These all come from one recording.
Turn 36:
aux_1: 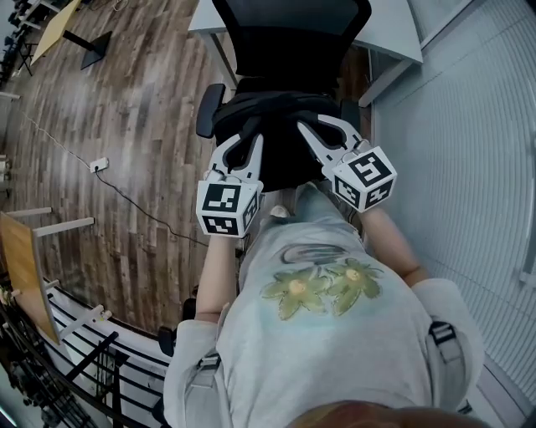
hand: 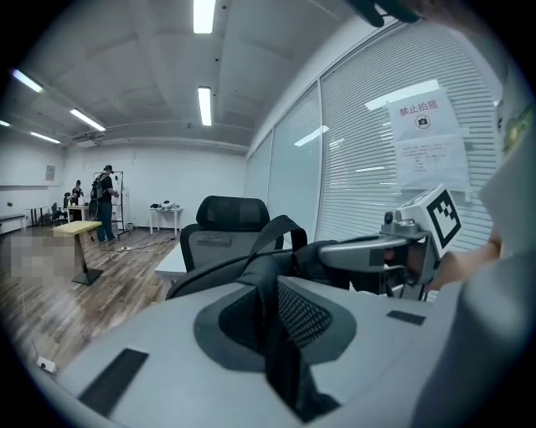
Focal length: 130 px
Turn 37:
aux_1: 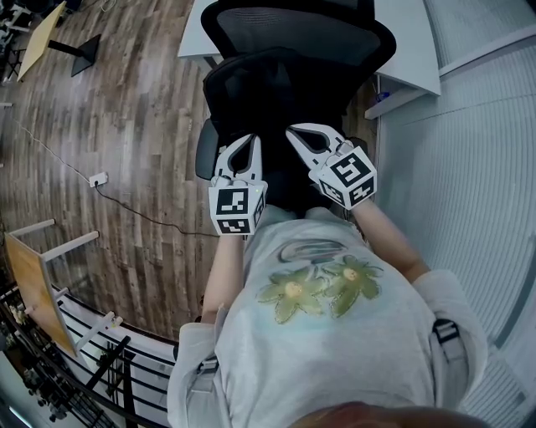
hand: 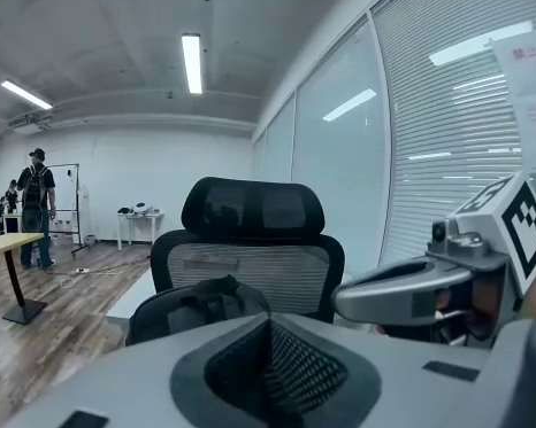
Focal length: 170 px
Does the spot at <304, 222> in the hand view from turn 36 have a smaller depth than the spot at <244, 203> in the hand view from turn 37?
No
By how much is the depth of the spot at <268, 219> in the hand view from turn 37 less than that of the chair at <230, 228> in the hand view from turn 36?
0.16 m
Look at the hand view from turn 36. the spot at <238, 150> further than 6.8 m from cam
No
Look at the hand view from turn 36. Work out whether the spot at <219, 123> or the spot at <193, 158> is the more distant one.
The spot at <193, 158>
